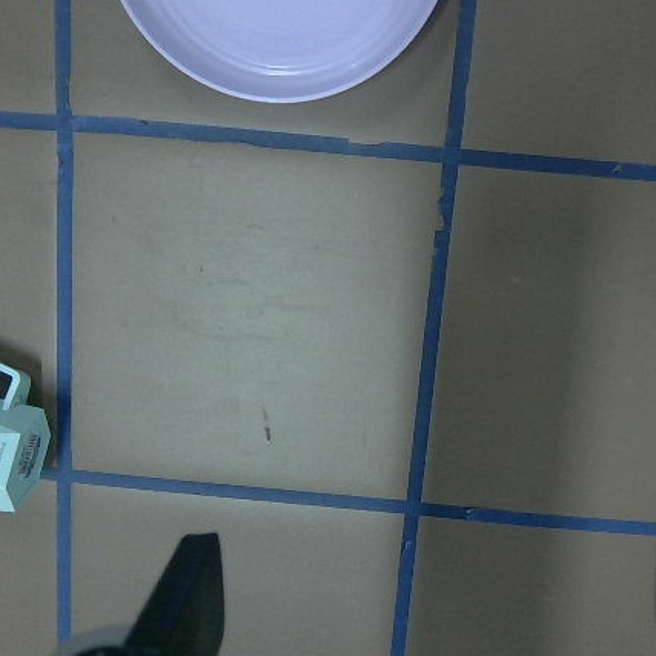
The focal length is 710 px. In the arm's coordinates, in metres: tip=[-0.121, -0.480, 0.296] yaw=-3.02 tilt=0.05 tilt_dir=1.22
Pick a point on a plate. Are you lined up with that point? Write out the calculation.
Plate: at (272, 9)
Spot straight below the gripper: (413, 305)
Gap right in the picture: about -0.080 m
Gap up in the picture: about 0.182 m
Picture right, in the arm's axes = (cos(yaw), sin(yaw)) = (cos(-3.02), sin(-3.02)) = (-0.993, -0.121)
Picture up, in the arm's axes = (-sin(yaw), cos(yaw)) = (0.121, -0.993)
Move = gap right * picture right + gap up * picture up = -0.080 * (-0.993, -0.121) + 0.182 * (0.121, -0.993) = (0.101, -0.171) m
Target = tip + move = (-0.121, -0.480) + (0.101, -0.171) = (-0.020, -0.651) m
Distance to move = sqrt(0.101^2 + (-0.171)^2) = 0.199 m
Lined up (within 0.02 m)? 0.199 >= 0.02, so no
